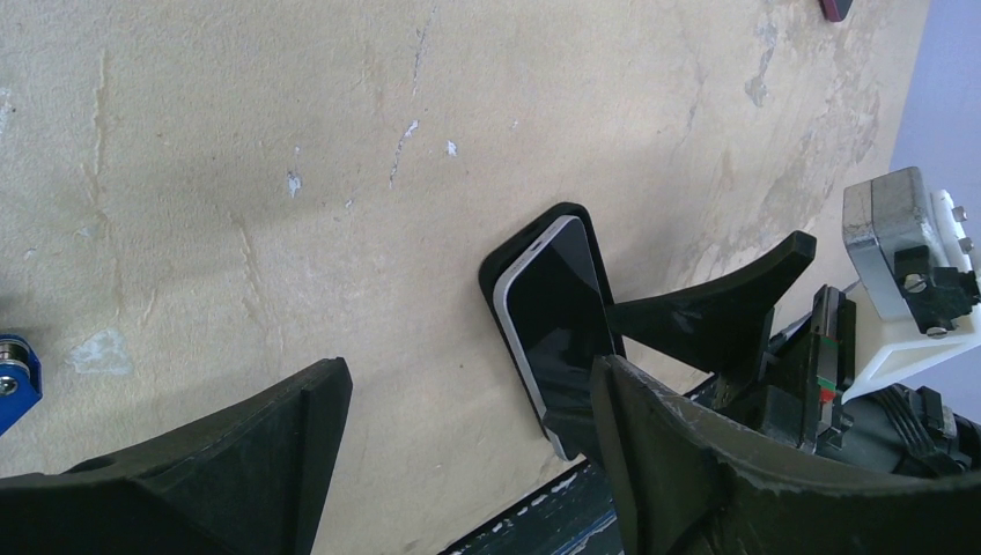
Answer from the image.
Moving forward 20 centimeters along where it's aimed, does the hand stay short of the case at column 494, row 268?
Nope

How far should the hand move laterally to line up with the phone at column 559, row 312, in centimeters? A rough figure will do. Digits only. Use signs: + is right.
+4

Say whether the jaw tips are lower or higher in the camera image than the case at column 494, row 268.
Lower

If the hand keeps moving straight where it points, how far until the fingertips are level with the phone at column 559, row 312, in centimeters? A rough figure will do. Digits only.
10

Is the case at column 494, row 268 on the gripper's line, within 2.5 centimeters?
Nope

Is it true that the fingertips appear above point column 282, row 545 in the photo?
Yep

